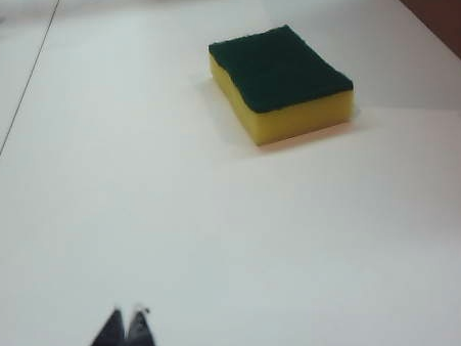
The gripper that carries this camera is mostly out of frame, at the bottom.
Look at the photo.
the sponge @ [283, 83] forward offset from the jaw tips along the gripper's pointing direction = 23cm
the sponge @ [283, 83] left/right from fingers = right: 8cm
